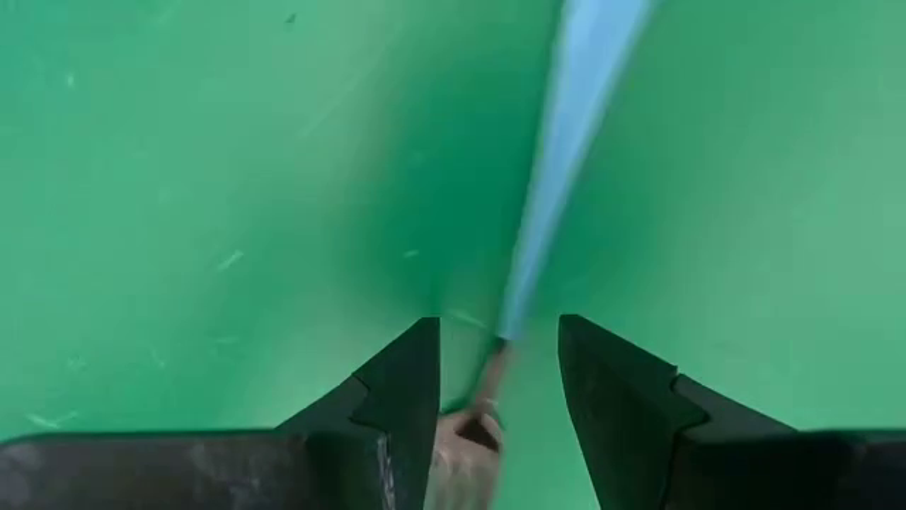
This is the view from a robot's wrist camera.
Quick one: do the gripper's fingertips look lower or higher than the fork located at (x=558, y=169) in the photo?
lower

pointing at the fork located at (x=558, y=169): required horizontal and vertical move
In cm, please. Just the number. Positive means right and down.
1.4, -3.8

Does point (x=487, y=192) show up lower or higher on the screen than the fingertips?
higher

